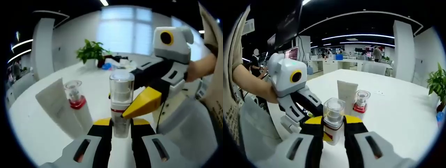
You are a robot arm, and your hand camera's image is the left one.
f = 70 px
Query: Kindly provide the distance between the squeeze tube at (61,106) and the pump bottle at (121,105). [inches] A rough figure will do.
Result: 4 inches
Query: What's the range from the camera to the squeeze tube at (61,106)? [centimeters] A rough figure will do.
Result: 9 centimeters
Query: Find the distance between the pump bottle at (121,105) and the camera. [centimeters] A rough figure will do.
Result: 9 centimeters
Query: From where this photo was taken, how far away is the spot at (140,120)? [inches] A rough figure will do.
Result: 4 inches
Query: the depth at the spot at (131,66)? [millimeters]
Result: 1002 millimeters
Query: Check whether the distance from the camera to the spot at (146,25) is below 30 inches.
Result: No
